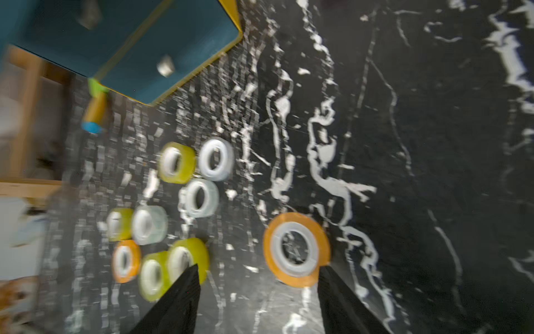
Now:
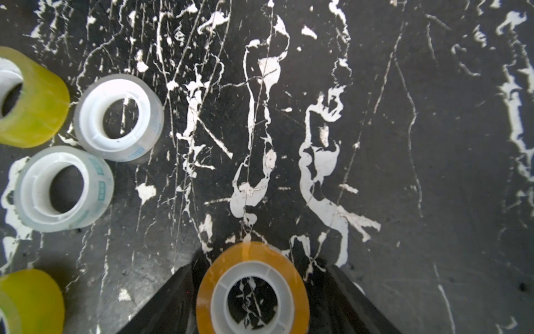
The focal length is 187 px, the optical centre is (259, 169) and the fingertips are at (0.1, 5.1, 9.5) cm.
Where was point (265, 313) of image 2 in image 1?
[301, 254]
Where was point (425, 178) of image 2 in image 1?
[410, 144]
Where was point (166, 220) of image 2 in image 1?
[242, 206]
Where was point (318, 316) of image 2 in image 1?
[336, 255]
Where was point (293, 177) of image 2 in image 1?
[305, 168]
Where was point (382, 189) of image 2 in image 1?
[373, 161]
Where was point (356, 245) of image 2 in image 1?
[356, 204]
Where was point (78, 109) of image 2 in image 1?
[198, 160]
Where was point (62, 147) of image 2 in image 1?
[196, 179]
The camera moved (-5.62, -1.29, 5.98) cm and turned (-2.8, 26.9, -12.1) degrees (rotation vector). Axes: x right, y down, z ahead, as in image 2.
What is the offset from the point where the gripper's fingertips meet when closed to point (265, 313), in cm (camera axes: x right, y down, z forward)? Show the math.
Match in image 1: (301, 254)
Lens distortion: small
With the camera's turn undone = (301, 254) rotated by (2.8, -26.9, 12.1) degrees = (194, 243)
Disparity in x = 194 - 265 = -71 px
Pixels from centre = 194 - 259 = -65 px
Depth = (focal length * move right - pixels from centre * move ahead) / disparity = (187 * (-5.62) - (-65) * 5.98) / (-71) = (-1050.94 - (-388.7)) / (-71) = -662.24 / (-71) = 9.3 cm
Right of the camera: about 0.3 cm
Down from the camera: about 6.7 cm
From the fingertips = (right, down, depth) - fingertips = (0.3, 6.7, 9.3) - (0.1, 5.1, 9.5) = (0.2, 1.6, -0.2) cm
Between the fingers? maybe
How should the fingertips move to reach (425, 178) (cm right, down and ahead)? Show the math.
Match in image 1: (410, 144)
Lens distortion: small
With the camera's turn undone = (410, 144) rotated by (2.8, -26.9, 12.1) degrees = (302, 158)
Disparity in x = 302 - 425 = -123 px
Pixels from centre = 302 - 259 = 43 px
Depth = (focal length * move right - pixels from centre * move ahead) / disparity = (187 * (-5.62) - 43 * 5.98) / (-123) = (-1050.94 - 257.14) / (-123) = -1308.08 / (-123) = 10.6 cm
Right of the camera = (x - centre x) * depth / focal length = (425 - 259) * 10.6 / 187 = 9.4 cm
Down from the camera = (y - centre y) * depth / focal length = (178 - 169) * 10.6 / 187 = 0.5 cm
From the fingertips = (right, down, depth) - fingertips = (9.4, 0.5, 10.6) - (0.1, 5.1, 9.5) = (9.3, -4.6, 1.1) cm
Between the fingers? no
